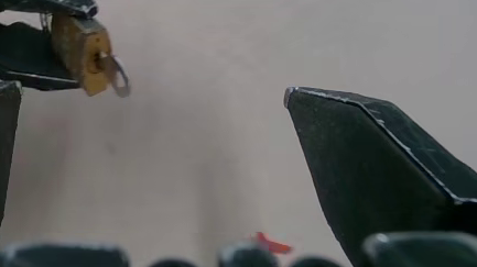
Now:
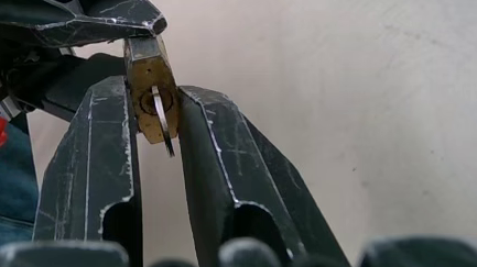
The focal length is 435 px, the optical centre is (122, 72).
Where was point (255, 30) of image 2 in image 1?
[128, 43]
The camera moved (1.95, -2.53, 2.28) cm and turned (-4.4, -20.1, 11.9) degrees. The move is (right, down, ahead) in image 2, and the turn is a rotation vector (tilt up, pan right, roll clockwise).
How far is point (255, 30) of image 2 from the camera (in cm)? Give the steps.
Match in image 1: (128, 43)
Lens distortion: small
Without the rotation = (128, 43) rotated by (4.4, 20.1, -11.9) degrees = (277, -11)
Disparity in y = -11 - 30 = -41 px
Pixels from centre = -11 - 72 = -83 px
Depth = (focal length · move down - pixels from centre · move ahead) / disparity = (435 · (-2.53) - (-83) · 2.28) / (-41) = (-1100.55 - (-189.24)) / (-41) = -911.31 / (-41) = 22.2 cm
